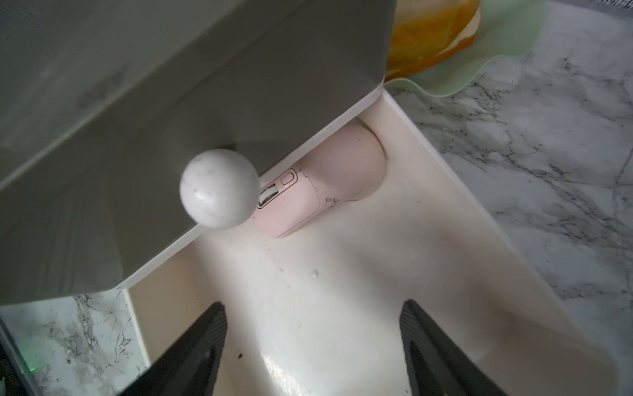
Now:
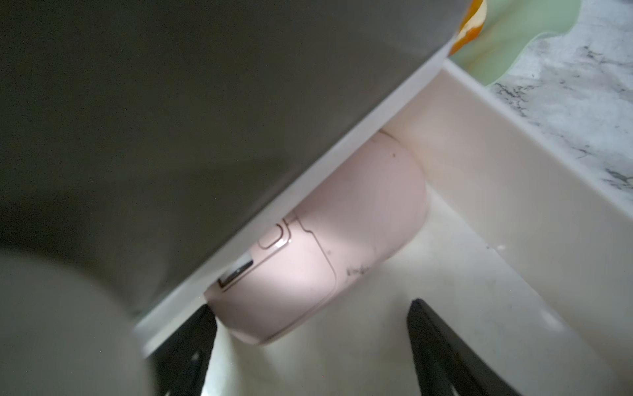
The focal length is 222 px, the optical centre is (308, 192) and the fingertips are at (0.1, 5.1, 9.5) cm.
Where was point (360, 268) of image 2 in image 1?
[333, 198]
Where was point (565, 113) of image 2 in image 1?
[530, 116]
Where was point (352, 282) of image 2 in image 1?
[329, 206]
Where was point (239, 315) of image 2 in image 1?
[266, 221]
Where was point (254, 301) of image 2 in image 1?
[274, 213]
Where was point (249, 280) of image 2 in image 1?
[274, 201]
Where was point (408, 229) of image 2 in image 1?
[364, 182]
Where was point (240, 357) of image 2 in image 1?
[265, 247]
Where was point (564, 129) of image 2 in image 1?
[525, 129]
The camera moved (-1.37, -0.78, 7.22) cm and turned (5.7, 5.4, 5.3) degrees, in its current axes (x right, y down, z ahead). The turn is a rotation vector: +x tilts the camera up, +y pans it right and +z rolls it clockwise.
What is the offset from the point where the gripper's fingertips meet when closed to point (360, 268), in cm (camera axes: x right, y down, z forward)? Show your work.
Match in image 1: (333, 198)
Lens distortion: small
Corrected for the turn = (333, 198) rotated by (-5.7, -5.4, -5.3) degrees = (314, 219)
Parallax in y = 219 − 268 = -49 px
Pixels from centre = 219 − 192 = 27 px
Depth = (focal length × move down − pixels from centre × move ahead) ÷ parallax = (222 × (-0.78) − 27 × 7.22) ÷ (-49) = (-173.16 − 194.94) ÷ (-49) = -368.1 ÷ (-49) = 7.5 cm
Right of the camera ≈ 1.8 cm
Down from the camera ≈ 2.4 cm
From the fingertips = (right, down, depth) − fingertips = (1.8, 2.4, 7.5) − (0.1, 5.1, 9.5) = (1.7, -2.7, -2.0) cm
Is that point where the fingertips would close? no
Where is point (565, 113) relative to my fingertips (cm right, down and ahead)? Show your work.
Match in image 1: (530, 116)
Lens distortion: small
Corrected for the turn = (530, 116) rotated by (-5.7, -5.4, -5.3) degrees = (480, 128)
Parallax in x = 480 − 565 = -85 px
Pixels from centre = 480 − 308 = 172 px
Depth = (focal length × move right − pixels from centre × move ahead) ÷ parallax = (222 × (-1.37) − 172 × 7.22) ÷ (-85) = (-304.14 − 1241.84) ÷ (-85) = -1545.98 ÷ (-85) = 18.2 cm
Right of the camera ≈ 21.2 cm
Down from the camera ≈ -6.0 cm
From the fingertips = (right, down, depth) − fingertips = (21.2, -6.0, 18.2) − (0.1, 5.1, 9.5) = (21.1, -11.1, 8.7) cm
Is that point where the fingertips would close? no
